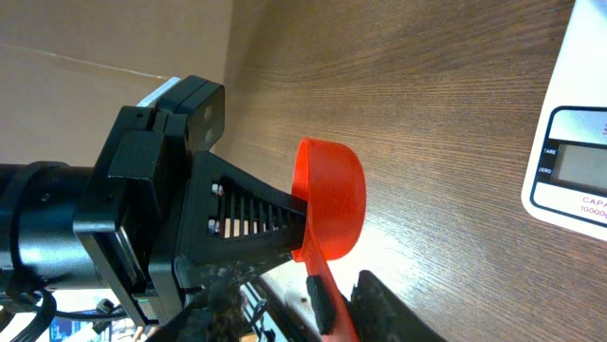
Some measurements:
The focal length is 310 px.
Q1. From the camera's point of view, is pixel (301, 246) more than 0.099 m away? Yes or no?
A1. Yes.

Q2. What is the Euclidean distance between pixel (601, 128) and pixel (301, 246)? Tell me briefly.
A2. Somewhere around 0.156 m.

Q3. Compared with pixel (115, 127), is pixel (82, 147) closer to the camera? Yes or no?
A3. No.

Q4. Distance, pixel (24, 276) to pixel (115, 127)? Tell me briefly.
A4. ~0.068 m

Q5. Next, the distance between pixel (359, 190) and pixel (82, 147). Tell me briefly.
A5. Estimated: 0.757 m.

Q6. camera to pixel (292, 28) distance pls
Tell me briefly.
A6. Roughly 0.487 m from the viewpoint.

